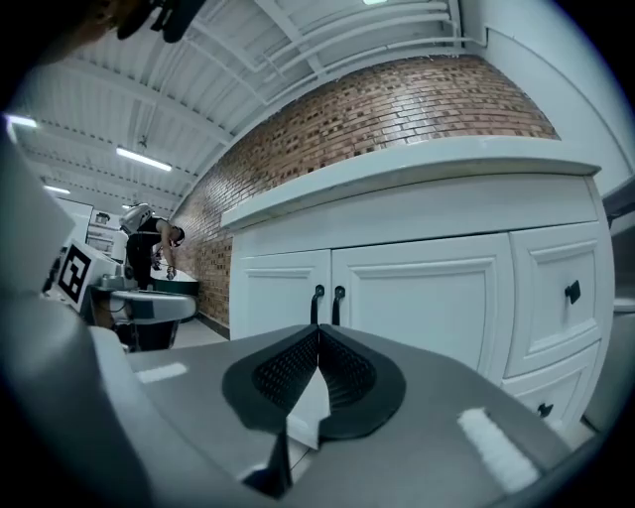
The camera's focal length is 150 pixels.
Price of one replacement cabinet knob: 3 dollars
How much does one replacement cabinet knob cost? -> One replacement cabinet knob costs 3 dollars.
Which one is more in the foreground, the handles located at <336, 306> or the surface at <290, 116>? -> The handles located at <336, 306> is closer.
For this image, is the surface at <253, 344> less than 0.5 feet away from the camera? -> Yes
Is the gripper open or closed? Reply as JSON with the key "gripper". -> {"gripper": "closed"}
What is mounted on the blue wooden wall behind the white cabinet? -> The wall is brown brick, not blue wood.
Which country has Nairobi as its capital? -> Kenya.
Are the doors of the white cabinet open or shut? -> Shut.
